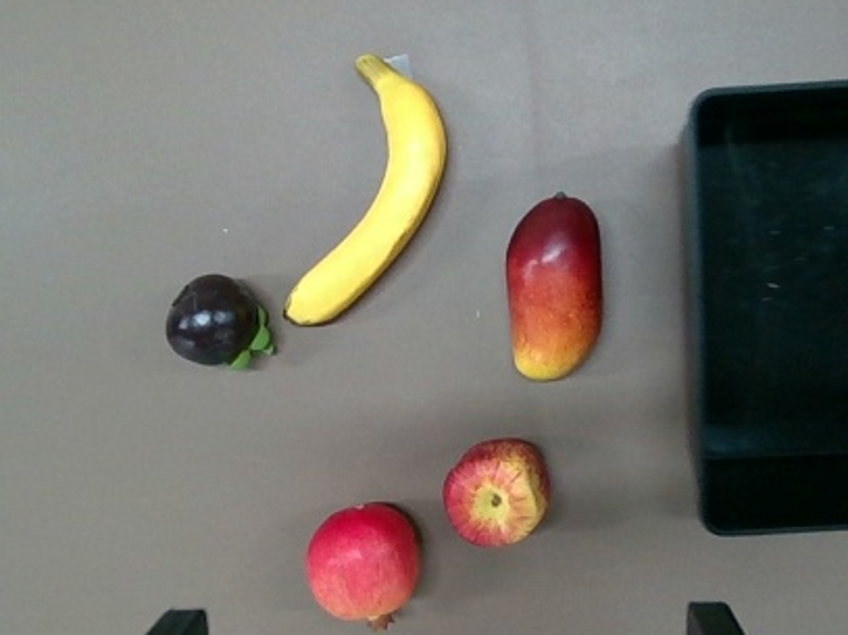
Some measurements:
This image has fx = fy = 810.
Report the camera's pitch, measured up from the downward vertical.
~12°
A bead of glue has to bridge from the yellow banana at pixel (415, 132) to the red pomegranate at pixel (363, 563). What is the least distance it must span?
~12.7 cm
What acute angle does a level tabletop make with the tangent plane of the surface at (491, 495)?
~5°
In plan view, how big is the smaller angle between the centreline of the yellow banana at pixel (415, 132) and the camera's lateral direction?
~74°
